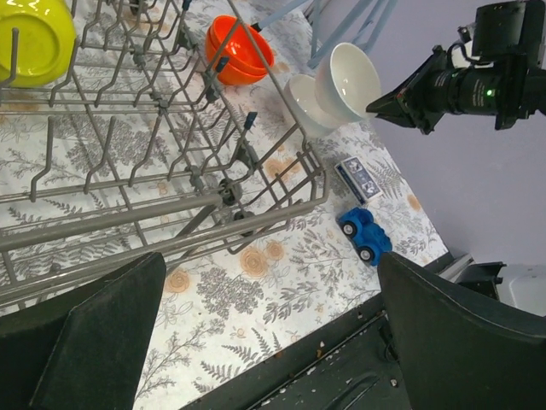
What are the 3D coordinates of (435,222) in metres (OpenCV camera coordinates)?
(0.377, 0.041, 0.842)

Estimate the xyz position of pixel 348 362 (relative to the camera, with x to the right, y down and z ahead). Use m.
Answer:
(0.097, 0.202, 0.466)

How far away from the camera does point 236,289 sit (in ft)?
1.407

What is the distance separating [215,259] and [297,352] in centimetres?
14.8

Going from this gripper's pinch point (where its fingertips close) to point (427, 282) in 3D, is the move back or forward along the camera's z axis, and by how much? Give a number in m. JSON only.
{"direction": "back", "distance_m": 0.044}

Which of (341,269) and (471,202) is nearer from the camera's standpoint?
(341,269)

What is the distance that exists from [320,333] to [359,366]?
68 mm

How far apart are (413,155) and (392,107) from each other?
0.362 meters

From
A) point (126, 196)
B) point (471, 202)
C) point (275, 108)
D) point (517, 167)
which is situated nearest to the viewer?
point (126, 196)

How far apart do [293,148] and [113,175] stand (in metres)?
0.316

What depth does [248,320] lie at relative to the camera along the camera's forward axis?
16.38 inches

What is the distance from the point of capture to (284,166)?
594 millimetres

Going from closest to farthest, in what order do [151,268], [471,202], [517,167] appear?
[151,268] → [517,167] → [471,202]

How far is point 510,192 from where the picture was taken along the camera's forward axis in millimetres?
727

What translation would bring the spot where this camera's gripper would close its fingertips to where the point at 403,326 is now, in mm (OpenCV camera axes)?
(43, 20, -29)

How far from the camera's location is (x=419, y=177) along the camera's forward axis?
33.45 inches

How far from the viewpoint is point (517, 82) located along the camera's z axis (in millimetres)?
393

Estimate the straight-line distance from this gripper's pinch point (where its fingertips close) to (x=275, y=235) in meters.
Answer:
0.358

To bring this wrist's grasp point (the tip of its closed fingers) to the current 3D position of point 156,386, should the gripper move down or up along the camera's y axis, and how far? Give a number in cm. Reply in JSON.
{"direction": "down", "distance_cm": 14.4}

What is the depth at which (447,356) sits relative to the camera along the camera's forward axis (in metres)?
0.089

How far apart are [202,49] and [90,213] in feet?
1.251

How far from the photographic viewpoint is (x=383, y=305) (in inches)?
22.39

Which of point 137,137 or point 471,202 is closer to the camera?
point 137,137

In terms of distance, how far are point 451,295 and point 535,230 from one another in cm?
77.7

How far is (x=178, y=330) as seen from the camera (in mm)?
367

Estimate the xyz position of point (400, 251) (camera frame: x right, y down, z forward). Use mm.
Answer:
(232, 84, 661)

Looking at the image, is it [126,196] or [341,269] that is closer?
[126,196]
